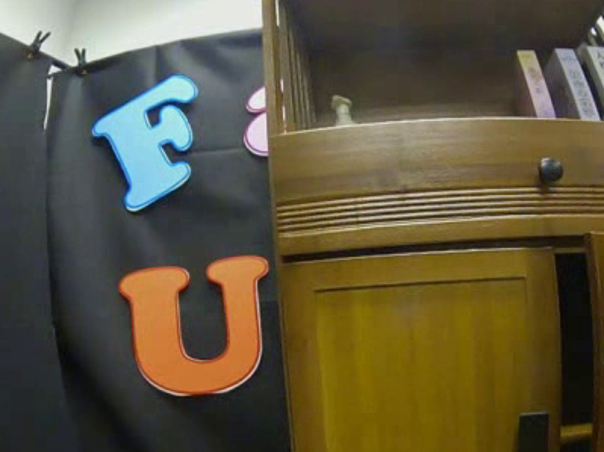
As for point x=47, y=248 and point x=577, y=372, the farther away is point x=47, y=248.
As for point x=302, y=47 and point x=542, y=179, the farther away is point x=302, y=47.
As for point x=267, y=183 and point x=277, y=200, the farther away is point x=267, y=183.
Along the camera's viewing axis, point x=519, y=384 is three hundred ninety-five millimetres out.
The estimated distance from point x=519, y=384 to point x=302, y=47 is six hundred fifty-six millimetres.
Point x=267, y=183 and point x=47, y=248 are four hundred ninety-three millimetres apart.
